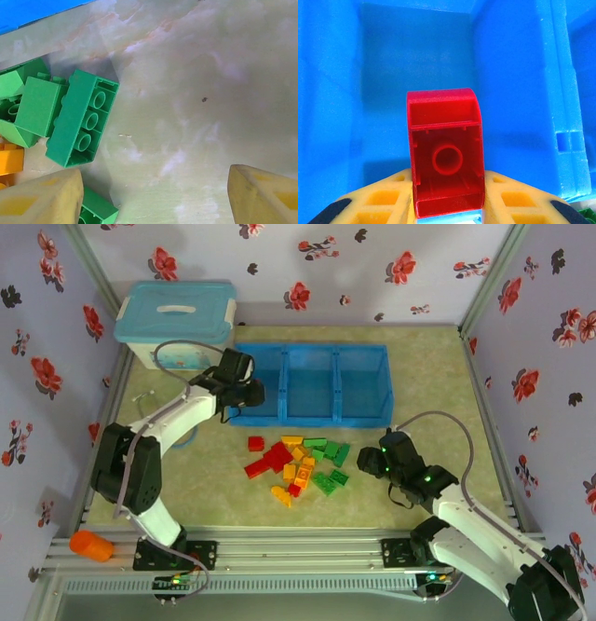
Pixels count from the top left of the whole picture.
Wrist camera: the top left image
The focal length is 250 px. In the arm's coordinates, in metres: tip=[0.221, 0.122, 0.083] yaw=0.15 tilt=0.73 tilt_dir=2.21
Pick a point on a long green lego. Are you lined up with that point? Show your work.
Long green lego: pixel (82, 118)
Spot straight below the gripper: (198, 158)
Offset right in the picture ~ -0.067 m
Offset up in the picture ~ 0.027 m
Picture right, in the arm's axes = (cos(yaw), sin(yaw)) = (cos(0.15), sin(0.15)) = (0.989, 0.149)
Picture up, in the arm's axes = (-sin(yaw), cos(yaw)) = (-0.149, 0.989)
Move = offset right * picture right + offset up * picture up = -0.067 * (0.989, 0.149) + 0.027 * (-0.149, 0.989) = (-0.070, 0.017) m
Goal = tip + move = (0.221, 0.122) + (-0.070, 0.017) = (0.151, 0.139) m
Distance to move = sqrt((-0.070)**2 + 0.017**2) = 0.072 m
Lined up (within 0.02 m)? 0.072 >= 0.02, so no
